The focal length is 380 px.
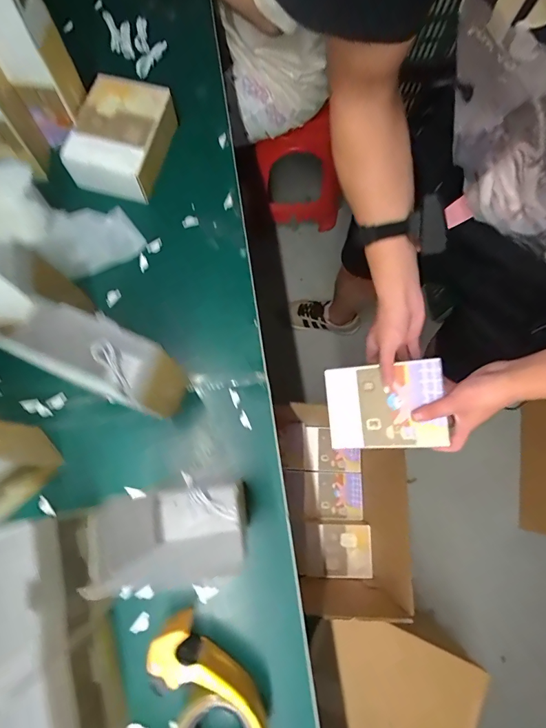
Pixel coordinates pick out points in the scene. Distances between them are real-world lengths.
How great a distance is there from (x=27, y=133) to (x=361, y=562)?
1.041m

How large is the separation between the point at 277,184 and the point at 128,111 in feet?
2.660

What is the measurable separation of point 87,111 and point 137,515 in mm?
590

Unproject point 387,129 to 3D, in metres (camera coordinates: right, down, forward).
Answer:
(0.125, -0.258, 0.424)

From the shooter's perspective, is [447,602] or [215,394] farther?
[447,602]

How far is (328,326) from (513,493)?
2.699 feet

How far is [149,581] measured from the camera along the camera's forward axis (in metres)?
0.440

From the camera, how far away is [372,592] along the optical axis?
31.22 inches

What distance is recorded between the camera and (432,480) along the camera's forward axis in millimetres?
1280

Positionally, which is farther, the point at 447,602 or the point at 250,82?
the point at 447,602

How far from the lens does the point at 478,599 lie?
1174 mm

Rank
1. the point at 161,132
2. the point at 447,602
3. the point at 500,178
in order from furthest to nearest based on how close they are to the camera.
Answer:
1. the point at 447,602
2. the point at 161,132
3. the point at 500,178

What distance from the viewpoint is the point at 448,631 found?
1.107 meters

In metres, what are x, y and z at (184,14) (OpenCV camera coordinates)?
(-0.179, -0.707, 0.771)

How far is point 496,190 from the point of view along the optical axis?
1.198 ft

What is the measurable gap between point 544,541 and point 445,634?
0.442m

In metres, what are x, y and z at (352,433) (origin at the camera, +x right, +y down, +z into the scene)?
(0.117, 0.105, 0.572)

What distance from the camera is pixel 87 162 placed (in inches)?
21.59

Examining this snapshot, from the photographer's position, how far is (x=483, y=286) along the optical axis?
838 mm

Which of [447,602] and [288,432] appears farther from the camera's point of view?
[447,602]

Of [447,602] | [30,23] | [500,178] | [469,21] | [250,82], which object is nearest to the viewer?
[469,21]

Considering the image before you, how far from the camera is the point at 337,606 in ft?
2.368

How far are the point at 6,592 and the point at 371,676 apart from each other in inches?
30.57
